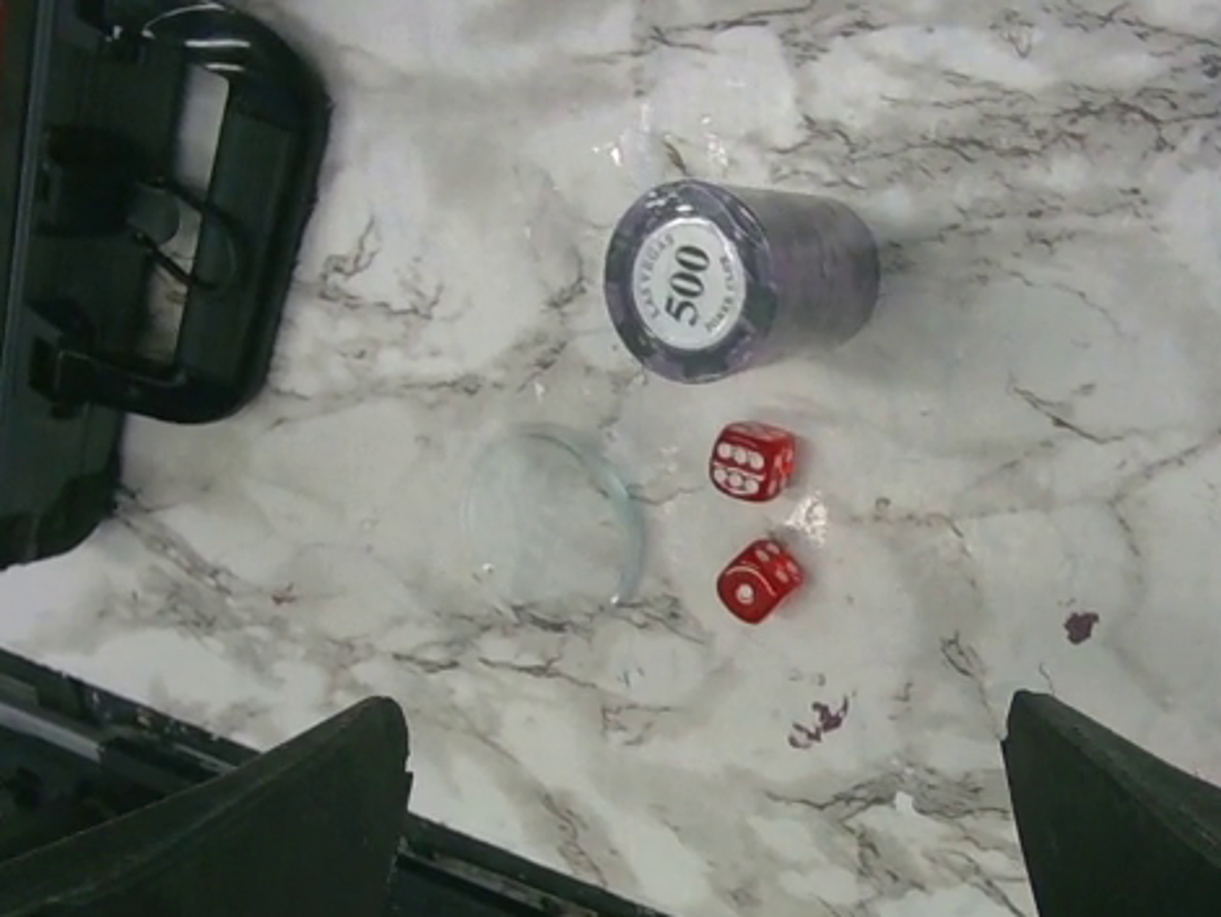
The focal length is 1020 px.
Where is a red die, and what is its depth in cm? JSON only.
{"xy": [765, 575], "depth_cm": 27.8}
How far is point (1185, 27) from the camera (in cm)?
21.4
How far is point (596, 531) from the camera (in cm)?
31.1
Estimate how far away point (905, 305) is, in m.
0.257
